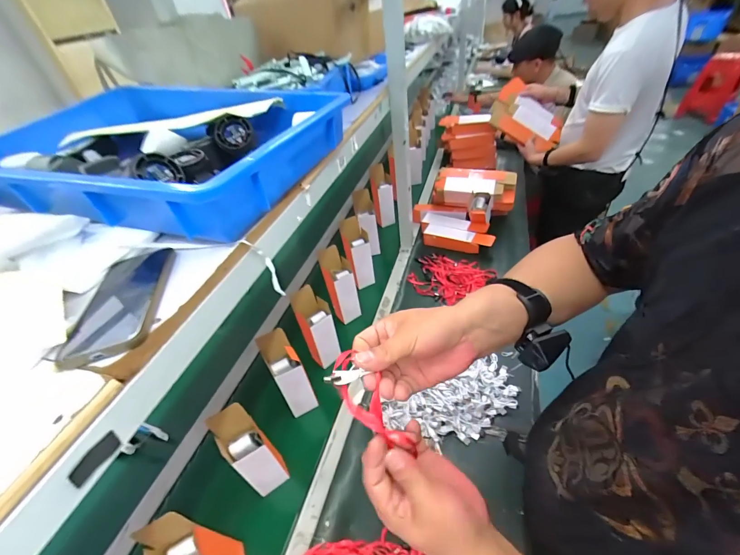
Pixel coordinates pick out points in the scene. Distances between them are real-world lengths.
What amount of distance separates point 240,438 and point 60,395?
0.390 meters

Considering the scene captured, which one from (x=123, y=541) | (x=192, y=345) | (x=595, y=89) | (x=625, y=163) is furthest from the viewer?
(x=625, y=163)

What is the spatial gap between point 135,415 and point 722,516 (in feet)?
1.417

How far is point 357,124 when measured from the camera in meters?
0.685

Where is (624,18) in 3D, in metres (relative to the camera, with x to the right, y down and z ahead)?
(0.669, -0.681, 0.857)

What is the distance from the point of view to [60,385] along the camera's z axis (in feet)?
0.911

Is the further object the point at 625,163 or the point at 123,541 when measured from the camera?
the point at 625,163

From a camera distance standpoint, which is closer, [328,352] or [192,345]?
[192,345]

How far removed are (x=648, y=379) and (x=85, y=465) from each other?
0.456 metres

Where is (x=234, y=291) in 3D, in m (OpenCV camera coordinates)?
(-0.167, 0.017, 0.400)

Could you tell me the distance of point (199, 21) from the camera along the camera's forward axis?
796mm

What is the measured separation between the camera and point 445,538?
280 millimetres

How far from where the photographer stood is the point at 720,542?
0.196m

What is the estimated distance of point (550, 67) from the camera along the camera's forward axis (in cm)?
135.0

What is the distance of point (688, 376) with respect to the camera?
230 mm

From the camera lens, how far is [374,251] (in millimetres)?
1241

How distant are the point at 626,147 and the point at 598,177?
11.7 centimetres

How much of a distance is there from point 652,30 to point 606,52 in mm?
93

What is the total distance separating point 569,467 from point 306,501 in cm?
55.0

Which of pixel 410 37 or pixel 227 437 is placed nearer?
pixel 227 437

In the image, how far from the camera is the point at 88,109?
0.679m

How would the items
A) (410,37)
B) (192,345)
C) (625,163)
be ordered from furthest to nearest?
(410,37) > (625,163) > (192,345)

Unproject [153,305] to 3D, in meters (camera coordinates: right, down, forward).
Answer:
(-0.223, 0.029, 0.334)
